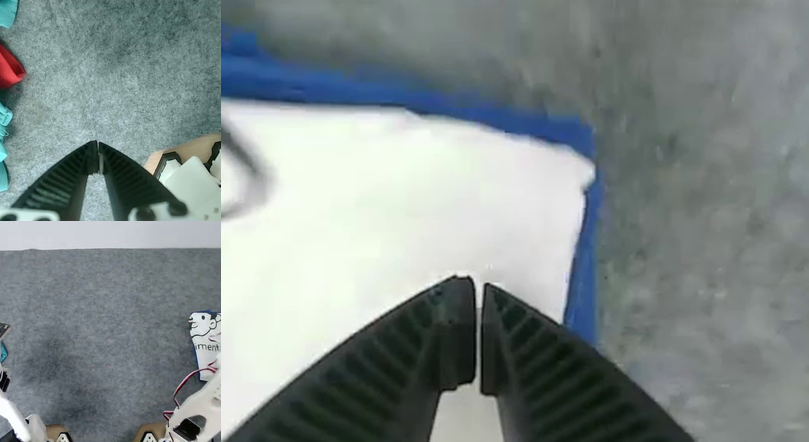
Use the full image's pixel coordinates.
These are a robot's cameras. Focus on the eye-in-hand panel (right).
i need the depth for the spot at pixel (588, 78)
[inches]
7.8 in
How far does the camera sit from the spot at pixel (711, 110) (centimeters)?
21.7 cm
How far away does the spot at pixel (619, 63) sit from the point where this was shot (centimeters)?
20.3 cm
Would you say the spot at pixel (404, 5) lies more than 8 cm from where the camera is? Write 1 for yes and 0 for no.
1
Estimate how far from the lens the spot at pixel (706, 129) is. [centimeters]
21.7 cm
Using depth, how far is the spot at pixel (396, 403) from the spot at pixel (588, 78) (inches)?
4.9 in
